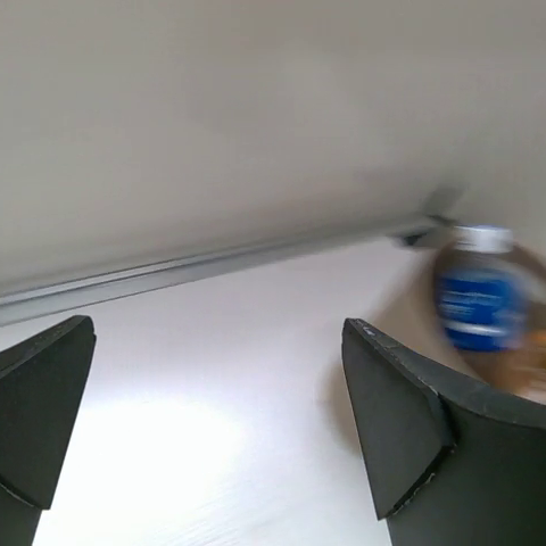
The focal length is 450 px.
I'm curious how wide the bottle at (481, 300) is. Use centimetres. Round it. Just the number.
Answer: 7
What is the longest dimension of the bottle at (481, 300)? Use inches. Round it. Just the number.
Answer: 4
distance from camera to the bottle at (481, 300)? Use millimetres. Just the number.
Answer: 407
